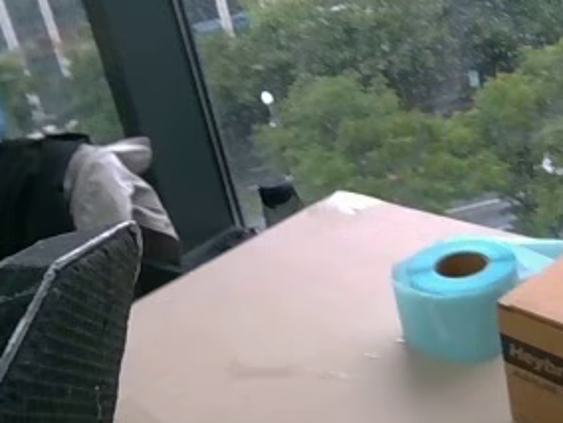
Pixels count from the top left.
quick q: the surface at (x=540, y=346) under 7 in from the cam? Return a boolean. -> False
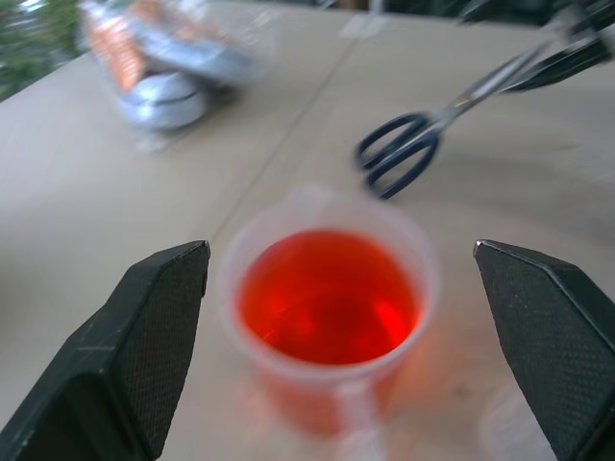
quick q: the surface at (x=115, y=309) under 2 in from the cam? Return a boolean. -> False
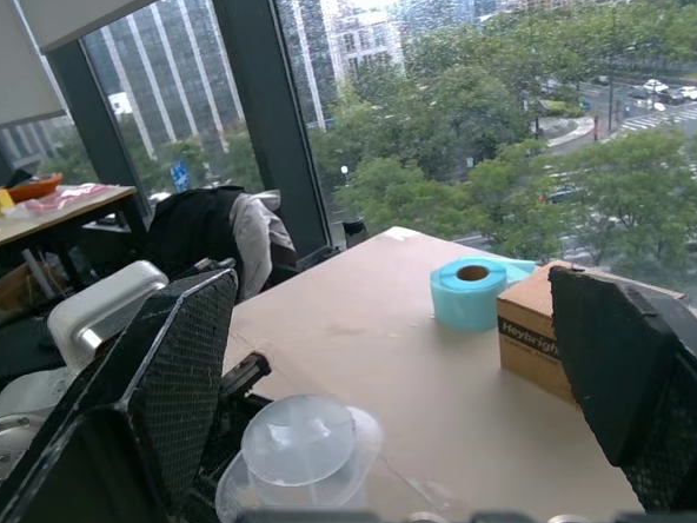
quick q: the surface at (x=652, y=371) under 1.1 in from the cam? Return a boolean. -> False
